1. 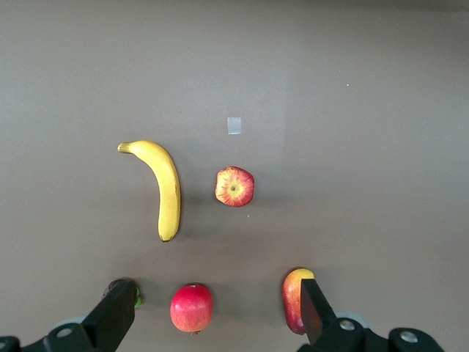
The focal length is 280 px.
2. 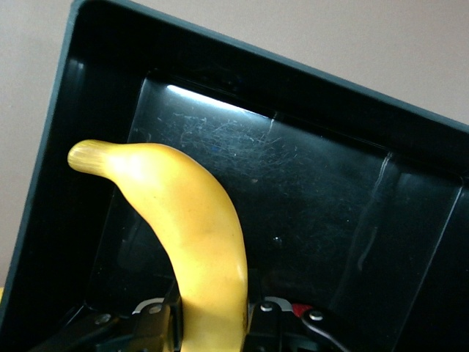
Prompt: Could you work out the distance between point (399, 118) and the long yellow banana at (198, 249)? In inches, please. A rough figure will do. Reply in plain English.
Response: Somewhere around 5 inches.

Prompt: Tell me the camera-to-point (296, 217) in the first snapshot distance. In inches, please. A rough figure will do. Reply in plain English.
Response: Point (296, 217) in the first snapshot sits about 21 inches away.

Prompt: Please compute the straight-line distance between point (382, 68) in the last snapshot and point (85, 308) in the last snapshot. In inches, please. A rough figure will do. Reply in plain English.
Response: Close to 13 inches.

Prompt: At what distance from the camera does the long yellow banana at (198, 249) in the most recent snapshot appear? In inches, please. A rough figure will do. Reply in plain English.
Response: Approximately 5 inches.

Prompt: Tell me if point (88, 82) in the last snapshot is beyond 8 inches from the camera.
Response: No

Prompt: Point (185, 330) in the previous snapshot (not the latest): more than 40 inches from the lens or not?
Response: No

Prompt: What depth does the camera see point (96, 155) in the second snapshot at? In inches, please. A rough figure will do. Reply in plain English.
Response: It's roughly 5 inches from the lens.

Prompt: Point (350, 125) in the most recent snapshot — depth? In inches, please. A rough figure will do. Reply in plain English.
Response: Somewhere near 8 inches.

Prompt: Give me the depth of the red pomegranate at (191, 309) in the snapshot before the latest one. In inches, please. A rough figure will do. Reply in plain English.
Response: Roughly 19 inches from the viewpoint.

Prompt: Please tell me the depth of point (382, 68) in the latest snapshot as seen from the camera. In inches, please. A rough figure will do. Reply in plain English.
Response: It's about 9 inches away.

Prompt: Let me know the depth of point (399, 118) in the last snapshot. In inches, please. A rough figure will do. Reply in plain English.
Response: Depth: 6 inches.

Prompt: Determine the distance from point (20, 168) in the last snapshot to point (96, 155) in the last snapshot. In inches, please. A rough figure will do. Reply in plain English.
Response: Estimated: 6 inches.

